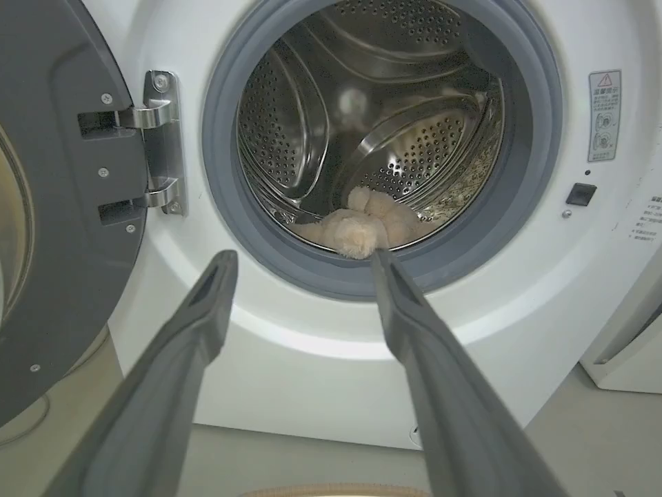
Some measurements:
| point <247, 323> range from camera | 42.2 centimeters |
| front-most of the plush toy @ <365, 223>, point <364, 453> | the plush toy @ <365, 223> |
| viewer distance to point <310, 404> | 50.0 centimeters |
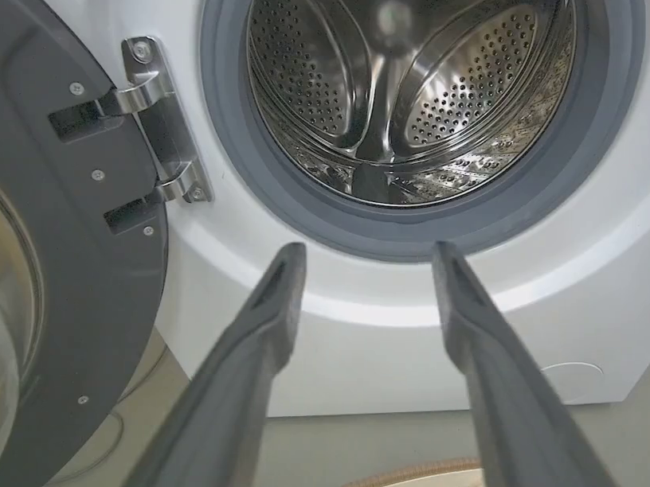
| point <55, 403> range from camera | 33.5 centimeters |
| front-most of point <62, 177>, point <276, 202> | point <62, 177> |
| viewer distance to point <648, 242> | 33.3 centimeters |
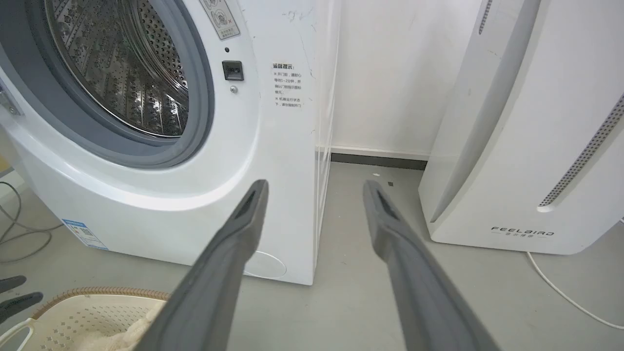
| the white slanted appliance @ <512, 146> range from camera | 42.0 centimeters |
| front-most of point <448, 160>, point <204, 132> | point <204, 132> |
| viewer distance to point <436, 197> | 62.2 centimeters |
